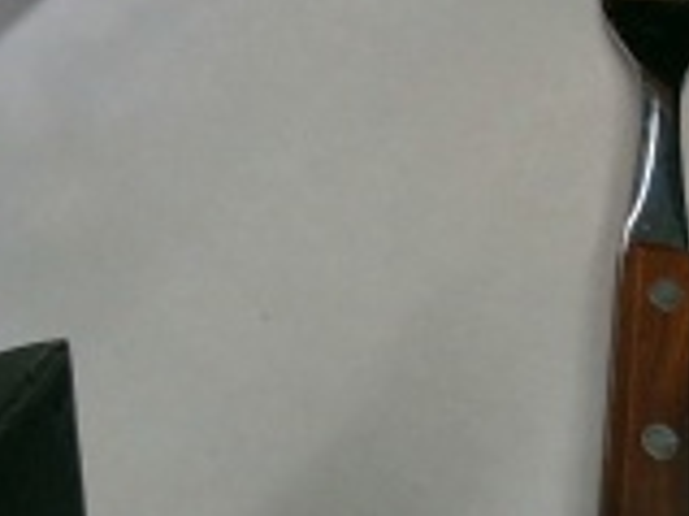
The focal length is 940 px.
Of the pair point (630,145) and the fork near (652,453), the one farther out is point (630,145).
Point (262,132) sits 18.6 centimeters from the camera.
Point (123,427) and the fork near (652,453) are 9.0 centimeters apart.
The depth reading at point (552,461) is 16.2 centimeters.
